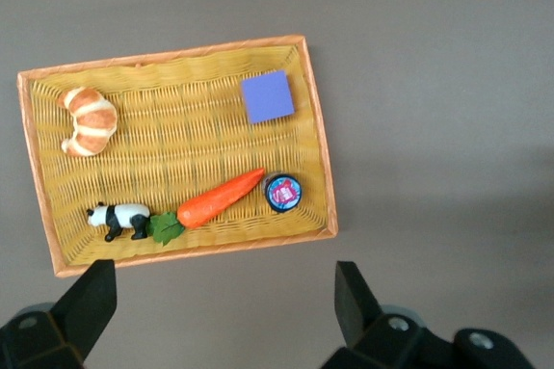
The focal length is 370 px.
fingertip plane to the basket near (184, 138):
0.405 m
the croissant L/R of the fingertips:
Left
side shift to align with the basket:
Left: 0.087 m
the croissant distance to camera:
0.512 m
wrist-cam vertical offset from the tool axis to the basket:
Up: 0.032 m
